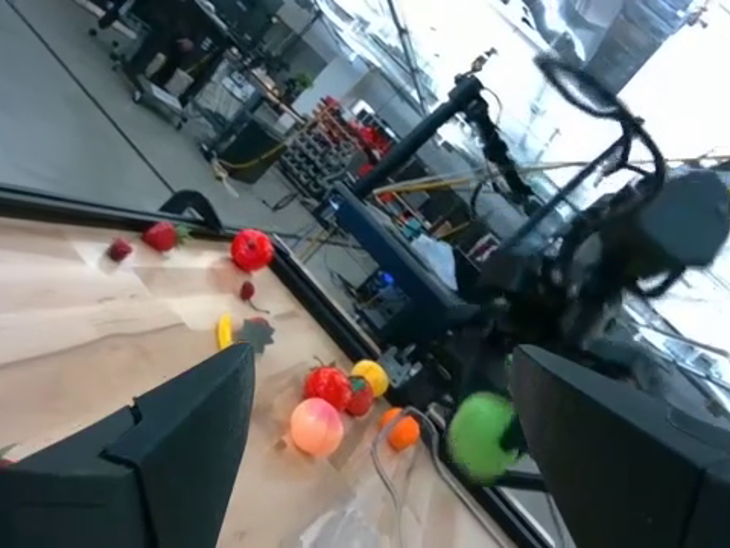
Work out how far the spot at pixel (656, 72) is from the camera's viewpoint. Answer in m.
3.14 metres
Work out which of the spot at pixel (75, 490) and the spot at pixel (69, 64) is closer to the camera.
the spot at pixel (75, 490)
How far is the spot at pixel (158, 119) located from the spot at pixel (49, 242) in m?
3.30 metres
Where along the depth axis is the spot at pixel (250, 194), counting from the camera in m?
3.53 metres
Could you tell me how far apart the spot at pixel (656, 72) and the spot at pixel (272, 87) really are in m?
2.71 metres
